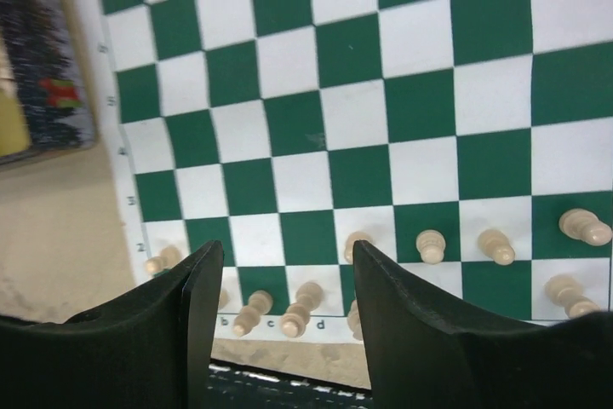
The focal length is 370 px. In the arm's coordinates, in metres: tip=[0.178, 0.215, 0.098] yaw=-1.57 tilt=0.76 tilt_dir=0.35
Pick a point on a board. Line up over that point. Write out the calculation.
Board: pixel (312, 121)
Spot straight below the gripper: (333, 208)
Offset right in the picture ≈ -0.014 m
Offset up in the picture ≈ 0.054 m
Picture right, in the arm's axes = (cos(yaw), sin(yaw)) = (cos(-1.57), sin(-1.57)) = (0.001, -1.000)
Picture up, in the arm's axes = (-sin(yaw), cos(yaw)) = (1.000, 0.001)
Move = offset right × picture right + offset up × picture up = -0.014 × (0.001, -1.000) + 0.054 × (1.000, 0.001) = (0.054, 0.014) m
Goal = tip + move = (0.178, 0.215) + (0.054, 0.014) = (0.232, 0.229) m
Distance to move = √(0.054² + 0.014²) = 0.056 m
Lined up already (within 0.02 m)? 0.056 ≥ 0.02, so no
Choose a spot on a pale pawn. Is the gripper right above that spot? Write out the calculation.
Pale pawn: pixel (581, 225)
Spot straight below the gripper: (333, 208)
Offset right in the picture ≈ 0.128 m
Offset up in the picture ≈ 0.001 m
Picture right, in the arm's axes = (cos(yaw), sin(yaw)) = (cos(-1.57), sin(-1.57)) = (0.001, -1.000)
Picture up, in the arm's axes = (-sin(yaw), cos(yaw)) = (1.000, 0.001)
Move = offset right × picture right + offset up × picture up = 0.128 × (0.001, -1.000) + 0.001 × (1.000, 0.001) = (0.001, -0.128) m
Goal = tip + move = (0.178, 0.215) + (0.001, -0.128) = (0.179, 0.087) m
Distance to move = √(0.001² + (-0.128)²) = 0.128 m
Lined up (within 0.02 m)? 0.128 ≥ 0.02, so no
